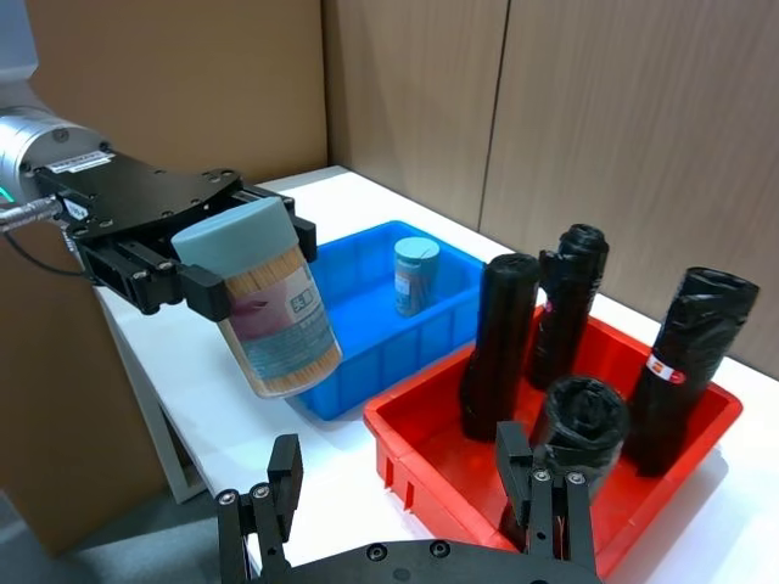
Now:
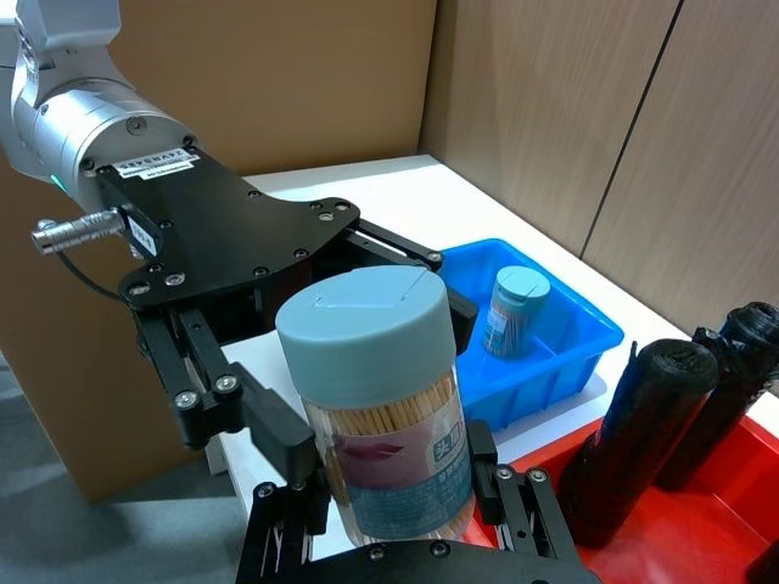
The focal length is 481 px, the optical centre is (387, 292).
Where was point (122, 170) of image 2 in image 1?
[54, 168]
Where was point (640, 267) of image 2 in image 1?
[524, 229]
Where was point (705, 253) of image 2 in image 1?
[567, 207]
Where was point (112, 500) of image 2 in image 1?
[77, 549]
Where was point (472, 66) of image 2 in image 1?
[361, 81]
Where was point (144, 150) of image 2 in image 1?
[69, 154]
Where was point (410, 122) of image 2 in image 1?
[317, 138]
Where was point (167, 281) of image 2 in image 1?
[101, 225]
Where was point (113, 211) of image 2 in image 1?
[52, 197]
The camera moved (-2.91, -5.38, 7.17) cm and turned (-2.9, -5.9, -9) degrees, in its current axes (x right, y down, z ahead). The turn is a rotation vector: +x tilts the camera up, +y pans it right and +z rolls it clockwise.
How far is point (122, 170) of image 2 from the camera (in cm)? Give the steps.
Match in image 1: (54, 168)
Lens distortion: small
Without the rotation = (54, 168) rotated by (2.9, 5.9, 9) degrees = (141, 105)
Shift in y = 105 - 170 = -65 px
Pixels from centre = 105 - 292 = -187 px
Depth = (focal length * move down - pixels from centre * move ahead) / shift = (481 * (-5.38) - (-187) * 7.17) / (-65) = (-2587.78 - (-1340.79)) / (-65) = -1246.99 / (-65) = 19.2 cm
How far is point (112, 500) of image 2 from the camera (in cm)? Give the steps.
Match in image 1: (77, 549)
Lens distortion: small
Without the rotation = (77, 549) rotated by (2.9, 5.9, 9) degrees = (118, 461)
Shift in y = 461 - 500 = -39 px
Pixels from centre = 461 - 292 = 169 px
Depth = (focal length * move down - pixels from centre * move ahead) / shift = (481 * (-5.38) - 169 * 7.17) / (-39) = (-2587.78 - 1211.73) / (-39) = -3799.51 / (-39) = 97.4 cm
